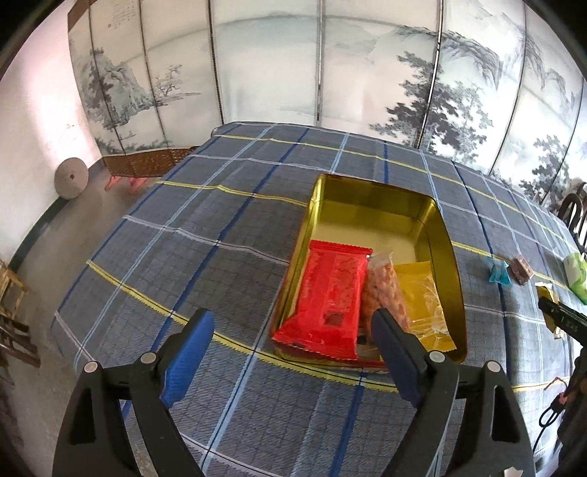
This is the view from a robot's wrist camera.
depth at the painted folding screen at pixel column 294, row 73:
78.1 cm
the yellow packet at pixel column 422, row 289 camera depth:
18.7 cm
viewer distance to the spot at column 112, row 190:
157.1 cm
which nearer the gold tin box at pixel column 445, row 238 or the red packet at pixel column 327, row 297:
The red packet
